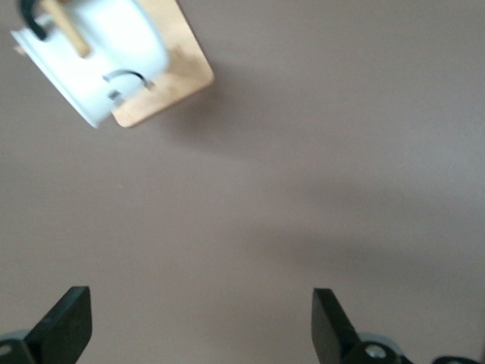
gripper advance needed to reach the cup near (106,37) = 0.123 metres
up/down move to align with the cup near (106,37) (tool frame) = 0.146 metres up
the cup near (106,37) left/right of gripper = left
